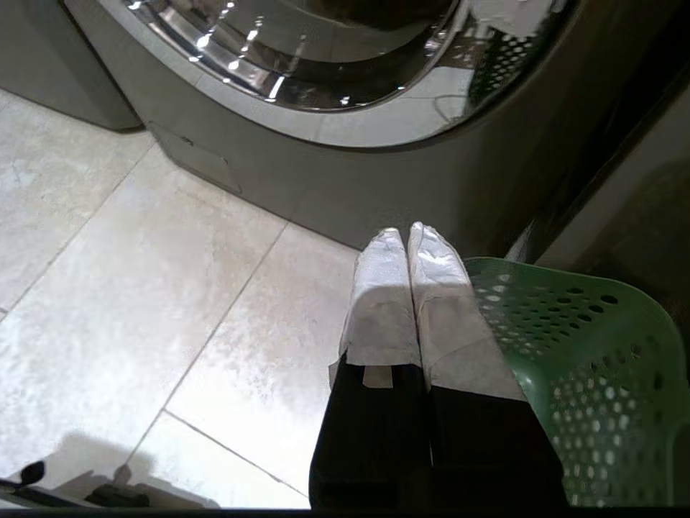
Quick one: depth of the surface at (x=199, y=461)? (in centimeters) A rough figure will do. About 75 cm
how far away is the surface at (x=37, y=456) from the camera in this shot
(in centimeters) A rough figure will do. About 76 cm
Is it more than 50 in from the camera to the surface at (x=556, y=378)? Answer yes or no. No
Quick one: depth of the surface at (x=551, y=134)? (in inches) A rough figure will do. About 17 in
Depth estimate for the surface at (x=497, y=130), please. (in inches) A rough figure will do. About 18 in
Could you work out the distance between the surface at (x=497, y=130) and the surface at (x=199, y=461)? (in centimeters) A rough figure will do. About 66 cm
